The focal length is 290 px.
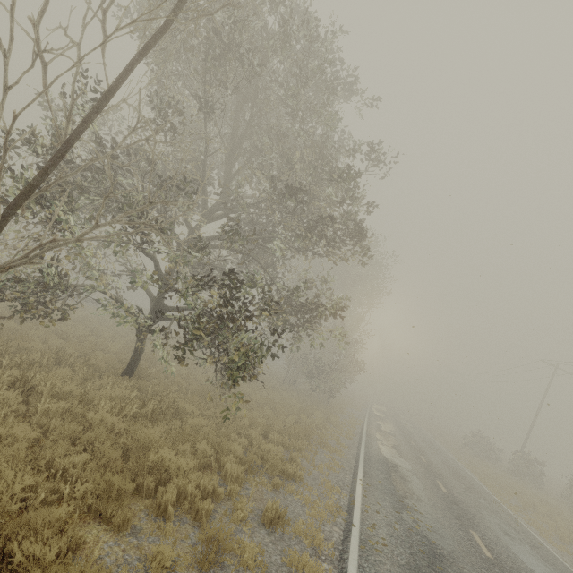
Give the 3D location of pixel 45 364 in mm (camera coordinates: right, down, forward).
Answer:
(-7632, 2478, 9062)

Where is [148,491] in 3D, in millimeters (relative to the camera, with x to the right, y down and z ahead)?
(-2716, 4017, 5625)

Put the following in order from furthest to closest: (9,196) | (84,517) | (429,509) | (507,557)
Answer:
(429,509) > (507,557) > (9,196) > (84,517)

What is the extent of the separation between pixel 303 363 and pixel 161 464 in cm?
1952

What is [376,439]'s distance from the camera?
728 inches

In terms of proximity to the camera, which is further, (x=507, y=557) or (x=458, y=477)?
(x=458, y=477)

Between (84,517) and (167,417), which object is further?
(167,417)

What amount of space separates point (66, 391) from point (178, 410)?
3.54 m

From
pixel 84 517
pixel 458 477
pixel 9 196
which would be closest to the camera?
pixel 84 517

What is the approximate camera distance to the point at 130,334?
2112 centimetres

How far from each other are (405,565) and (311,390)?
863 inches

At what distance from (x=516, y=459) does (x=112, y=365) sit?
33.7 m

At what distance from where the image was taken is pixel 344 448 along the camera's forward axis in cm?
1403

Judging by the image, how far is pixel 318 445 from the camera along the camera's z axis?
42.4ft

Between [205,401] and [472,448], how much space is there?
3240 cm

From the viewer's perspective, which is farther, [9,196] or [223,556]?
[9,196]

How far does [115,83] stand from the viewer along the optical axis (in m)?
5.11

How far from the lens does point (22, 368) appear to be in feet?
26.9

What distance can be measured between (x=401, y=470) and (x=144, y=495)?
12.0m

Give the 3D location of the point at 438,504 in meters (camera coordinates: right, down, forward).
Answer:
(5.56, 7.99, 10.50)

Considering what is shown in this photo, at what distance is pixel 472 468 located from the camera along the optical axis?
22.4 metres

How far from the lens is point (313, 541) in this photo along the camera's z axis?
235 inches

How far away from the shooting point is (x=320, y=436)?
12.9 m
